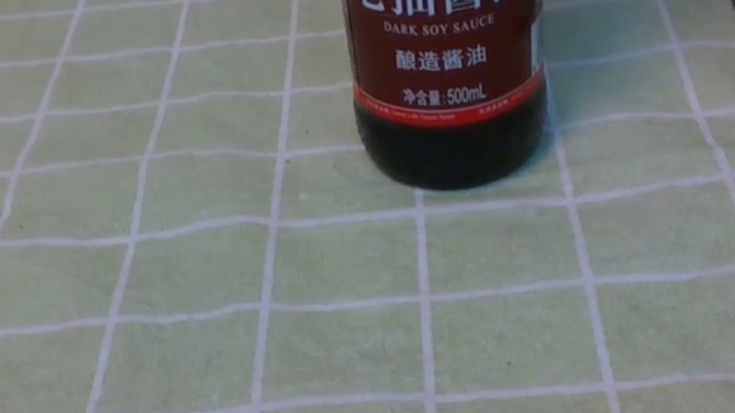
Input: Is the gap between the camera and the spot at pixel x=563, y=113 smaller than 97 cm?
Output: Yes.
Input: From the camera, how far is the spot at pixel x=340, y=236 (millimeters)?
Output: Roughly 360 mm from the viewpoint.
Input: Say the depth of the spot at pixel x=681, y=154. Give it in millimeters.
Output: Looks like 374 mm.
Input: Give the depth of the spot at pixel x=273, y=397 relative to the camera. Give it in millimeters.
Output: Looks like 309 mm.
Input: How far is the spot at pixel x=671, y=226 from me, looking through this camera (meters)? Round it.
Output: Estimated at 0.35 m.
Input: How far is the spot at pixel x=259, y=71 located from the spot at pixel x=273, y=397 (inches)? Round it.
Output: About 7 in, straight-line.
